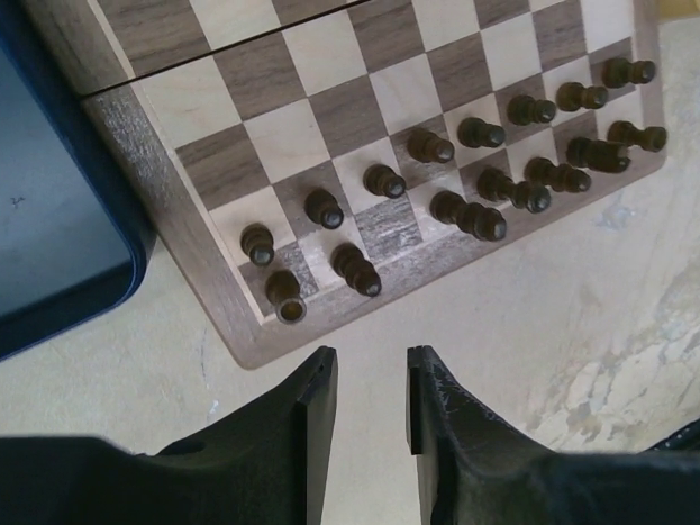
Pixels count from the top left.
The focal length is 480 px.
Please find the distance between the board @ x=265, y=123 and the gripper's fingertips. Measure in cm.
12.5
